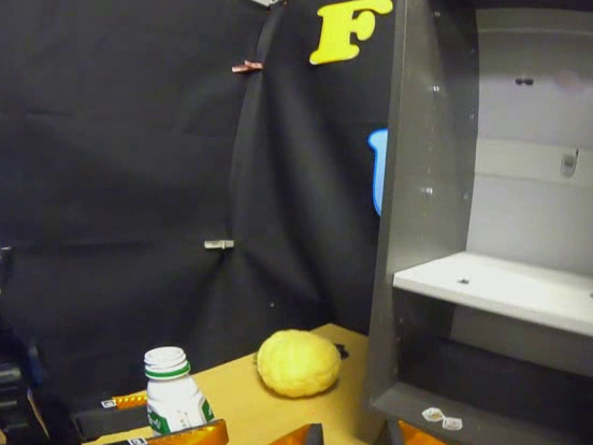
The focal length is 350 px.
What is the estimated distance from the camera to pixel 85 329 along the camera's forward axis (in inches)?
34.23

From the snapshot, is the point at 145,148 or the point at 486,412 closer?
the point at 486,412

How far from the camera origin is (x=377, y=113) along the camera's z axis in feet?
2.855

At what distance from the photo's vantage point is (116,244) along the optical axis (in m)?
0.918

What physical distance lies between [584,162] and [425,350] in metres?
0.447

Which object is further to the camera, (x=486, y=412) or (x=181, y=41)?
(x=181, y=41)

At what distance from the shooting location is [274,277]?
103.9 cm

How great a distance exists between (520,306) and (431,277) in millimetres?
112

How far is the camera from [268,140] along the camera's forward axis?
44.24 inches

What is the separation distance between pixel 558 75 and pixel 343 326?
2.779ft

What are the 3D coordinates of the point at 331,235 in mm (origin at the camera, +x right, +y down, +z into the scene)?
(93, 40, 916)

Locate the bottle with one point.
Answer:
[173, 400]

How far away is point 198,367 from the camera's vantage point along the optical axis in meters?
1.021

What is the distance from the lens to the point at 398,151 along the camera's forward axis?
1.207 feet

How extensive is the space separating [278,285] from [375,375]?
0.667 metres

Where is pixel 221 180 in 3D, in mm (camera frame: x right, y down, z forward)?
(-248, -162, 1115)

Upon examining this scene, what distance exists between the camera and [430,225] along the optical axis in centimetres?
43.2

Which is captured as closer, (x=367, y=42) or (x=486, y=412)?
(x=486, y=412)
